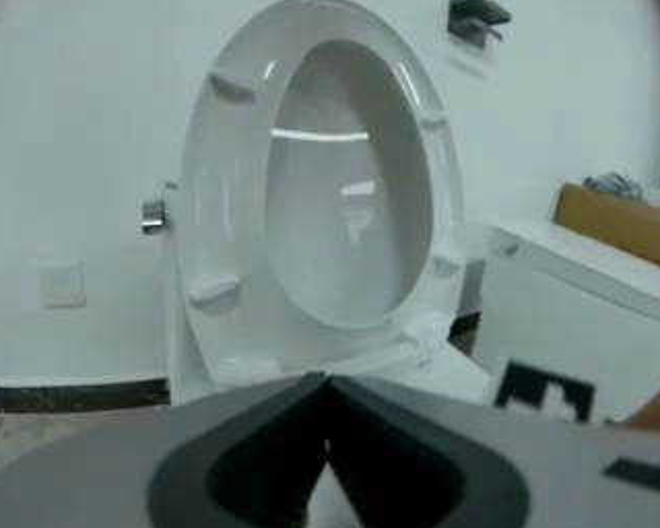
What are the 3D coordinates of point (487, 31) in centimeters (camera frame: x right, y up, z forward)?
(43.6, 62.1, 66.1)

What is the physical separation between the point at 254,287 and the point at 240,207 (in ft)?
0.237

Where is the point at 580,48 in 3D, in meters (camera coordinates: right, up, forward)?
(1.136, 0.936, 0.979)

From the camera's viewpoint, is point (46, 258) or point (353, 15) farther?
point (46, 258)

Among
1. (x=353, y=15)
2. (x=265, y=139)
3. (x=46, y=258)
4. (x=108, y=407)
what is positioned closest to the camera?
(x=265, y=139)

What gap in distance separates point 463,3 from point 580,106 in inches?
36.28

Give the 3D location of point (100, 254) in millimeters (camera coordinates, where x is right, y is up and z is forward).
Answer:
(-440, 11, 513)

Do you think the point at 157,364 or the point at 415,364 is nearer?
the point at 415,364

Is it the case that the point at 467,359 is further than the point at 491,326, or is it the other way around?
the point at 491,326

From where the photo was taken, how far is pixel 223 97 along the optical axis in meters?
0.243

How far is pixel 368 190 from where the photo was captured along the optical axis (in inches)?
14.68

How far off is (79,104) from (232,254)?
18.23 inches

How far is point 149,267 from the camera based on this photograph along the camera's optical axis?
56.6 cm

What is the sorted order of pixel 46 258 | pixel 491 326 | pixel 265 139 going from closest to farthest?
pixel 265 139 < pixel 46 258 < pixel 491 326

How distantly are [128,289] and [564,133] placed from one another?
1.606m

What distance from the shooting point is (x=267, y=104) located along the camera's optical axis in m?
0.255

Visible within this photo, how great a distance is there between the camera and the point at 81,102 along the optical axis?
0.406 m

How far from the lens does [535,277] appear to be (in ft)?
2.386

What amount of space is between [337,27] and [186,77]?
13.61 inches

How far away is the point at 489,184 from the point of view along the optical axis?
3.084 feet

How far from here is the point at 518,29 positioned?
0.784m

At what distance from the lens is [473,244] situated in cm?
100.0

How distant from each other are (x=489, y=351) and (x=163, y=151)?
3.277 ft
